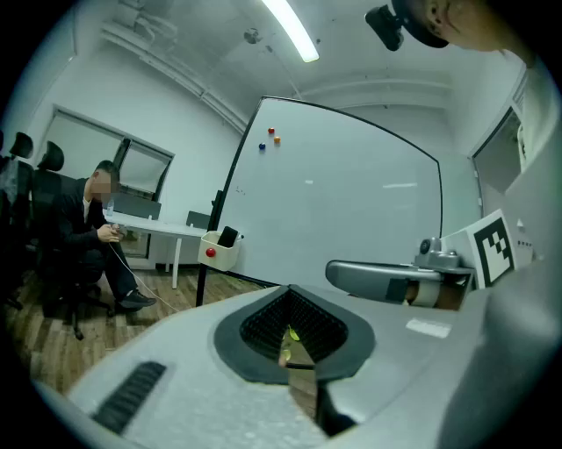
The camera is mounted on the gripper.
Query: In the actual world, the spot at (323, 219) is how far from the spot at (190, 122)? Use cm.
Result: ~252.6 cm
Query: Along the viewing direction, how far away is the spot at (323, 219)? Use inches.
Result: ~19.9 in
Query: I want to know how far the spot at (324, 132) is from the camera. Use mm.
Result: ~529 mm
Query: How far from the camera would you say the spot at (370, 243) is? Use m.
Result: ~0.495 m
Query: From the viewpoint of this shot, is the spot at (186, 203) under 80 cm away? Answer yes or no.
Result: no
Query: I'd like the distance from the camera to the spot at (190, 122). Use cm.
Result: ~156.2 cm
